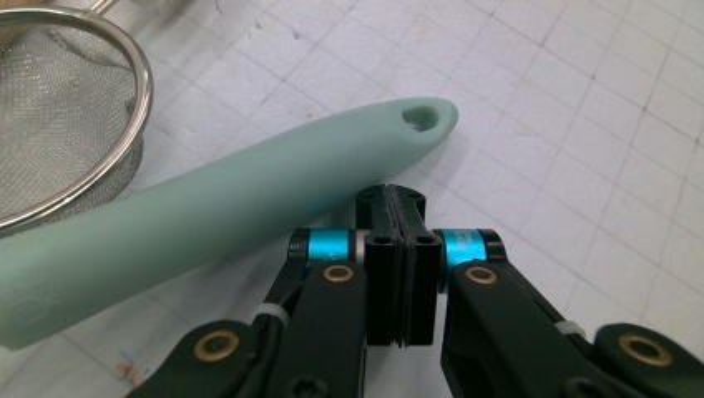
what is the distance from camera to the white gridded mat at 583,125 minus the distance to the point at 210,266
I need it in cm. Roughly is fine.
3 cm more distance.

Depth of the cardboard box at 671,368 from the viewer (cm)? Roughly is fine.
I can't answer that: there isn't a cardboard box in the photo.

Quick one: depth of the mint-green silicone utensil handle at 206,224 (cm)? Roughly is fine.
Looks like 9 cm.

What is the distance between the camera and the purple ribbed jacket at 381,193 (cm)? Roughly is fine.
I'd need a view that shows the purple ribbed jacket, and this one doesn't.

